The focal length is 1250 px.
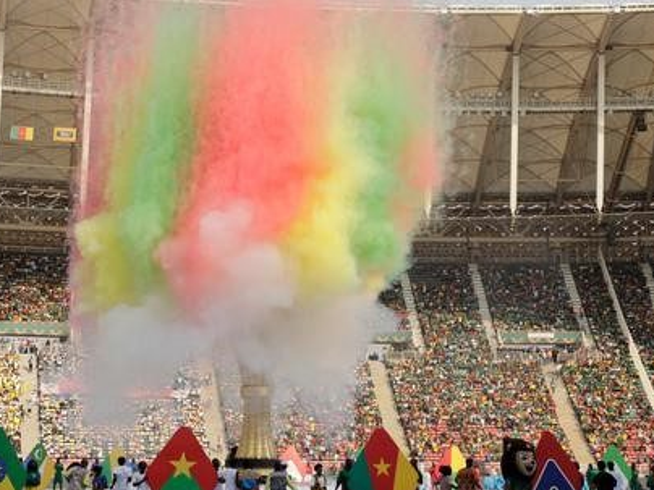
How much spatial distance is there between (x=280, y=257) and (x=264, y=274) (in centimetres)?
54

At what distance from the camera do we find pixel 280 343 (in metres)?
27.0

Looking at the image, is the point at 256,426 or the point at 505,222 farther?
the point at 505,222

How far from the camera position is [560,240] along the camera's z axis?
215ft

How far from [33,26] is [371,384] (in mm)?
22253

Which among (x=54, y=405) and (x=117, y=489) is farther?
(x=54, y=405)

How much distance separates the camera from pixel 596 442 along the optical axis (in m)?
53.1

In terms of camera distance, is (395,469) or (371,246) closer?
(395,469)

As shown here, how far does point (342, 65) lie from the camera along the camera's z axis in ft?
89.5

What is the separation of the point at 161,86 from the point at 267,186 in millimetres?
3405

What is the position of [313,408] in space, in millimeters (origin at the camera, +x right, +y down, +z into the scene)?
(-604, 7111, 54531)

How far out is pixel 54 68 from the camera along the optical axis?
58051mm

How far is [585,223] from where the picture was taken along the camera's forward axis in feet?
212

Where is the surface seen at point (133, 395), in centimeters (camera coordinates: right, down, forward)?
(-505, 393, 3248)

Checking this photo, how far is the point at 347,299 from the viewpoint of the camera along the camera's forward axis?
89.4 ft

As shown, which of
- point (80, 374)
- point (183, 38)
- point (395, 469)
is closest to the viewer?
point (395, 469)

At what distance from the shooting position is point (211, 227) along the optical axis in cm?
2572

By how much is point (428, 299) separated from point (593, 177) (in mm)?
11111

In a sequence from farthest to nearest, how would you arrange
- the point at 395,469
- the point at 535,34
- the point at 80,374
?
1. the point at 535,34
2. the point at 80,374
3. the point at 395,469

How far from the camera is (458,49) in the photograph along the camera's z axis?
5734 cm

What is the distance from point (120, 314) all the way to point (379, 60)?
7965 millimetres

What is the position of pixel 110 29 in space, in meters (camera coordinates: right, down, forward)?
(-5.71, -5.70, 32.83)

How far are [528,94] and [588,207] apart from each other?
784cm
